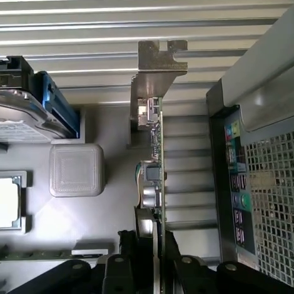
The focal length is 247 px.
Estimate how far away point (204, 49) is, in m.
0.297
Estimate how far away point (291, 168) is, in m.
0.163
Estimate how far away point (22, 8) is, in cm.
30.3
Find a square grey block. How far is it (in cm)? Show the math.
Position in the image: (76, 171)
Endpoints: (49, 171), (104, 169)
Size in the image = √((104 − 49)² + (171 − 169)²) = 55 px
Actual size ≈ 3.0 cm
Distance = focal length × actual size / size in the image = 247 × 3.0 / 55 = 13.5 cm
